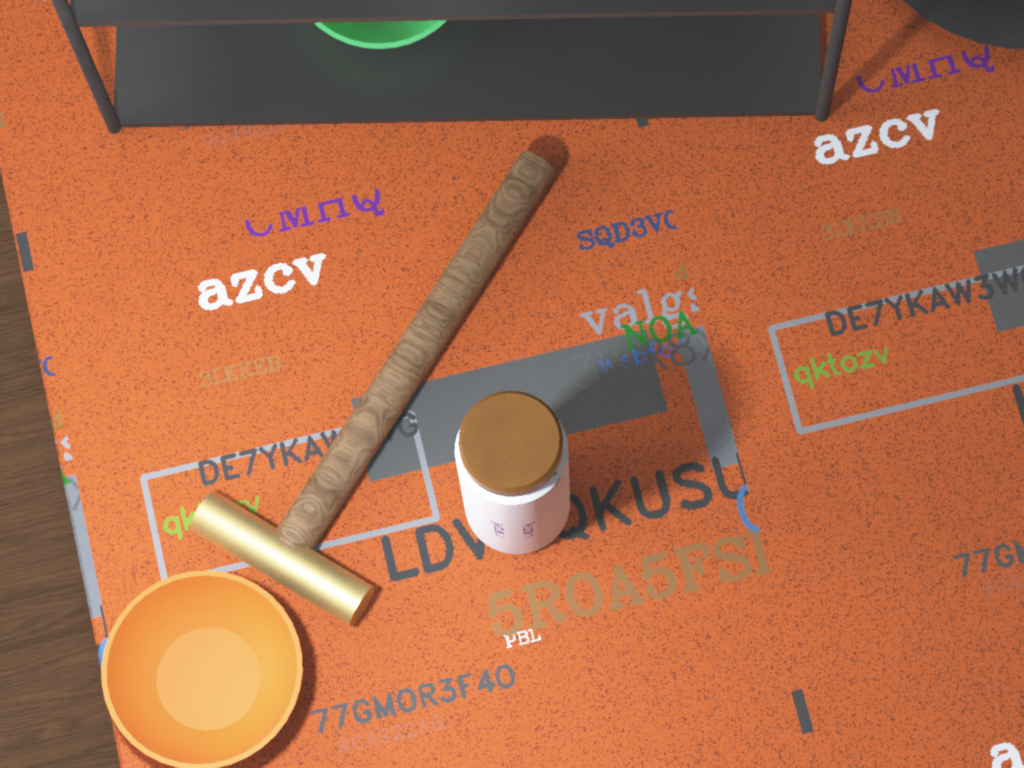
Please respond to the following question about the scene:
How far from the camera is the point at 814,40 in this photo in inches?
69.95

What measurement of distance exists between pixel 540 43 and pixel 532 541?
0.320 meters

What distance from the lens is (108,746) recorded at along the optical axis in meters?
2.303

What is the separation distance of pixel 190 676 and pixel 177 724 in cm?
2.9

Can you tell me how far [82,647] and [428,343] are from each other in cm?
72.2

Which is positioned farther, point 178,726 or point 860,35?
point 860,35

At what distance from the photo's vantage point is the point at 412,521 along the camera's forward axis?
170.4cm

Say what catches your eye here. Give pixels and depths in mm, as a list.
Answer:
- bowl (201,669): 1679 mm

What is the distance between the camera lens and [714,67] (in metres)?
1.774

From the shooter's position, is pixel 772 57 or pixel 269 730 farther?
pixel 772 57

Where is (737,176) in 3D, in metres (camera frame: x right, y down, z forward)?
(0.136, -0.125, 1.759)

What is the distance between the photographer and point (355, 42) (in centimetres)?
175.1

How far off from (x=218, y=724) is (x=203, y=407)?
0.191 m

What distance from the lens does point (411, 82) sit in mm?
1776

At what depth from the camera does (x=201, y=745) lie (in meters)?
1.659

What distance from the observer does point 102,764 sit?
2299 millimetres

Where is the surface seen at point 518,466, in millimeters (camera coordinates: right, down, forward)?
(3, 44, 1563)
